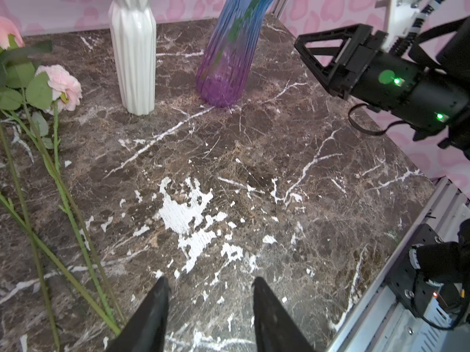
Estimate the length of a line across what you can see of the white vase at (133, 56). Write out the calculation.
True size: about 5.7 cm
Edge pixels: (115, 59), (155, 53)
Apparent size = sqrt((155 - 115)^2 + (59 - 53)^2) = 40 px
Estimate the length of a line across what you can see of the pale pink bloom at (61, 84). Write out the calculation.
True size: about 4.1 cm
Edge pixels: (52, 90), (74, 77)
Apparent size = sqrt((74 - 52)^2 + (90 - 77)^2) = 26 px
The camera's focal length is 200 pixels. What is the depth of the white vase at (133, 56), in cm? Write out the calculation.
Distance from the camera = focal length * true size / apparent size = 200 * 5.7 / 40 = 28.5 cm
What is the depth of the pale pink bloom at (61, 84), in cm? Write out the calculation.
Distance from the camera = focal length * true size / apparent size = 200 * 4.1 / 26 = 31.5 cm
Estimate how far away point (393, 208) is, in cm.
44.0
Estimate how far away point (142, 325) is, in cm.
6.5
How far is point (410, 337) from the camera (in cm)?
32.4
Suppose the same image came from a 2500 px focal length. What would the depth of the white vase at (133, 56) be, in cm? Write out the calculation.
Distance from the camera = focal length * true size / apparent size = 2500 * 5.7 / 40 = 356.2 cm
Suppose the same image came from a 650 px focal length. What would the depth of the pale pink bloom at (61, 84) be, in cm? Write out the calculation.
Distance from the camera = focal length * true size / apparent size = 650 * 4.1 / 26 = 102.5 cm
